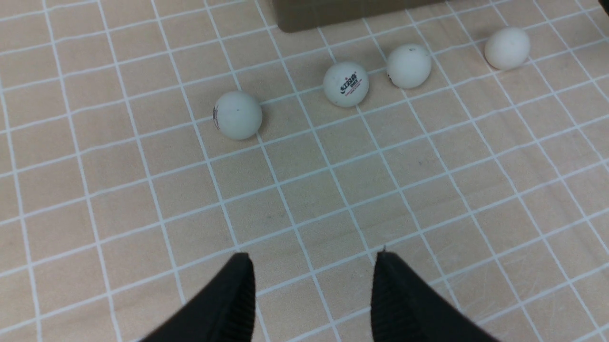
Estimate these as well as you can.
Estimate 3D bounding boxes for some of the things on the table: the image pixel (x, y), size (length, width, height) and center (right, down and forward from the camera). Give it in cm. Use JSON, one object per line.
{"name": "white ping pong ball", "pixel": [238, 115], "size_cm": [3.7, 3.2, 3.8], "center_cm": [-5.4, -4.0, 35.6]}
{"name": "white ping pong ball", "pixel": [345, 84], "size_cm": [3.5, 3.1, 4.0], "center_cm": [3.5, -7.1, 37.7]}
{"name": "white ping pong ball", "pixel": [409, 65], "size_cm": [3.6, 2.8, 4.0], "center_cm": [9.3, -9.0, 39.1]}
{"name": "white ping pong ball", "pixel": [507, 48], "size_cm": [3.4, 3.0, 3.7], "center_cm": [18.9, -11.1, 41.0]}

